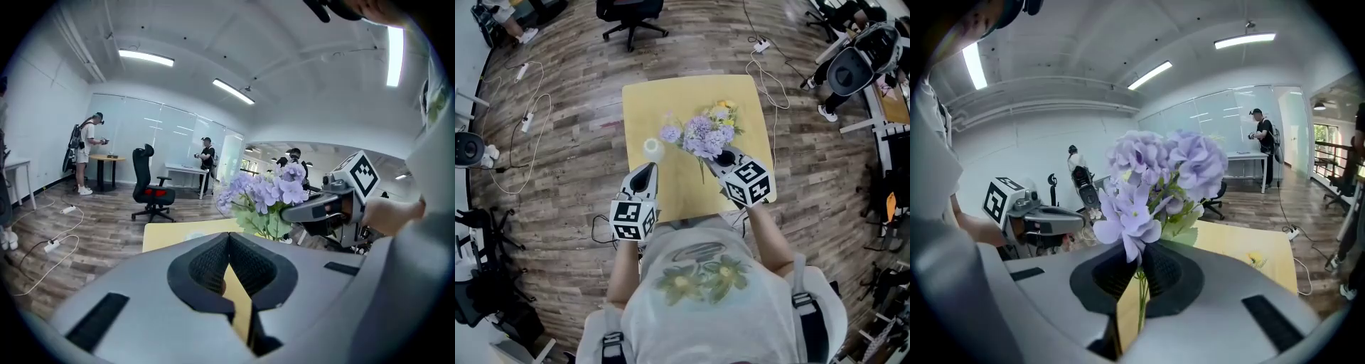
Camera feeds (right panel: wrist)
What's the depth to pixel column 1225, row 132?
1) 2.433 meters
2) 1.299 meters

1)

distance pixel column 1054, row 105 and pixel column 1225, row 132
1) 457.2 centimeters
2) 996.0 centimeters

1)

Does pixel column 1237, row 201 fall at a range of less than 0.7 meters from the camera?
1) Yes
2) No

2)

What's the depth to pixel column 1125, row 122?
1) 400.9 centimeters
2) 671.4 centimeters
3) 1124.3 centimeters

1)

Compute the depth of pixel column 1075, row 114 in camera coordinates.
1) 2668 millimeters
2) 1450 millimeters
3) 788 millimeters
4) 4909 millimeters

1)

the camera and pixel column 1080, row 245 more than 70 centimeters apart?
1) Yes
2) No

1)

